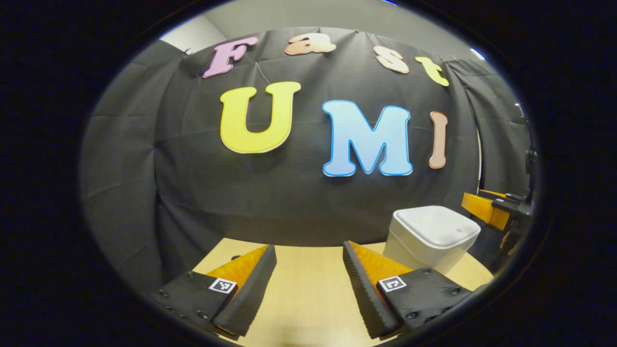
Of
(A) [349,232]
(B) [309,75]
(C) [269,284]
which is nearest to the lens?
(C) [269,284]

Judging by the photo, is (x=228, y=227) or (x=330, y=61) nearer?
(x=330, y=61)

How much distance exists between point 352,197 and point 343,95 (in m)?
0.456

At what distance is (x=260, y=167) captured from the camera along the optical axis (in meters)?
0.566

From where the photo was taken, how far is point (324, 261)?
1.807ft

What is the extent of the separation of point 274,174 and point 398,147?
0.503 meters

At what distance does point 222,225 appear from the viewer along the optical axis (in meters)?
0.621

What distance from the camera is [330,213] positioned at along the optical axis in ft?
1.968

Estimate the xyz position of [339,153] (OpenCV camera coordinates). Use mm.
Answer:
(110, -101, 538)

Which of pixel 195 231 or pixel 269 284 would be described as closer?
pixel 269 284

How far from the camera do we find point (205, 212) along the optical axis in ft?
1.988

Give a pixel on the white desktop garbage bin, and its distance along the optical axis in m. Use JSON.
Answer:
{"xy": [427, 241], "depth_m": 0.215}

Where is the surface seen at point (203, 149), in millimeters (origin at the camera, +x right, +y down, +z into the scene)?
(-455, -141, 548)

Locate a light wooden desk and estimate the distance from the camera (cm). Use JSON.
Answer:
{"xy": [308, 289], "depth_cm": 38.8}

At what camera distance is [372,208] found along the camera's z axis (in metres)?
0.581

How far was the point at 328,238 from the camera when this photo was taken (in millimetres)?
631

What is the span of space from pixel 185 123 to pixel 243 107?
0.330 metres

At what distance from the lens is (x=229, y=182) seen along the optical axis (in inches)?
22.62

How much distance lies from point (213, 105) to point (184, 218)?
67.2 centimetres
